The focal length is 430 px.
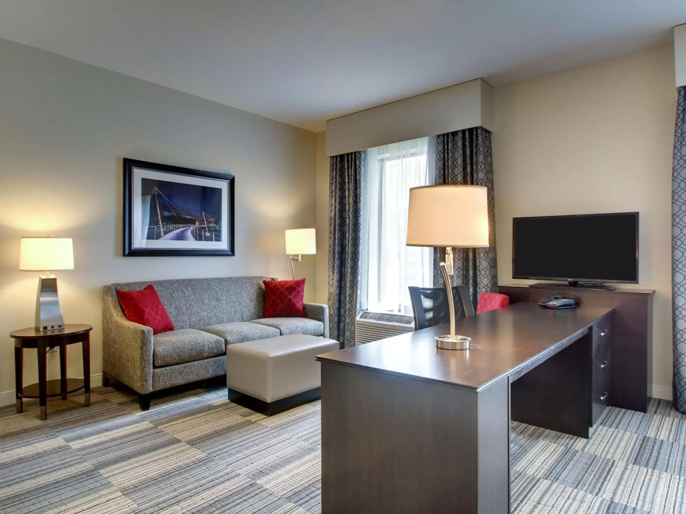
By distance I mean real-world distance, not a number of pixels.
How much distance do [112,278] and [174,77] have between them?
1.89 metres

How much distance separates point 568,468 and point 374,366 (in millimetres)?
1535

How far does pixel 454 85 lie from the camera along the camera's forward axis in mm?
4076

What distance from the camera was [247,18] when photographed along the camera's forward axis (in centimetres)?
291

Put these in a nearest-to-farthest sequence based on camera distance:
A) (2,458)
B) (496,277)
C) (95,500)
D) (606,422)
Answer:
1. (95,500)
2. (2,458)
3. (606,422)
4. (496,277)

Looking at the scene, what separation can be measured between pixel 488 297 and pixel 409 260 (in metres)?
1.31

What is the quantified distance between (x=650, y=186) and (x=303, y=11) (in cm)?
291

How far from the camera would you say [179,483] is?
7.25 ft

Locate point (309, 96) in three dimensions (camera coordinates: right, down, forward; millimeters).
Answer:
(-333, -1623, 4364)

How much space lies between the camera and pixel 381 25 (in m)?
2.98

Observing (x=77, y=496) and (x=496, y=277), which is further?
(x=496, y=277)

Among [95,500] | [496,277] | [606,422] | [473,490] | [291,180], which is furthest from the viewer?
[291,180]

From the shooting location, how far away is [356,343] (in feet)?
16.2

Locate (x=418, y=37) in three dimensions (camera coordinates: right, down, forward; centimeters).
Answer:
(56, -161, 316)

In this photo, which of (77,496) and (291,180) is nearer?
(77,496)

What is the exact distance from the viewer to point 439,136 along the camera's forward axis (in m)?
4.28

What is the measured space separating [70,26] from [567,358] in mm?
4013

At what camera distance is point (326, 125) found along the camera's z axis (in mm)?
5316

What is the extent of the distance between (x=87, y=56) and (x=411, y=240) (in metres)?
3.34

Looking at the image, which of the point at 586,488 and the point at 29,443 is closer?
the point at 586,488

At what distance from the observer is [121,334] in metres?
3.39

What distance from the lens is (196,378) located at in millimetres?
3465

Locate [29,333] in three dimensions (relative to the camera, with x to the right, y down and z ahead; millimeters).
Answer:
(-2212, 541, 3084)
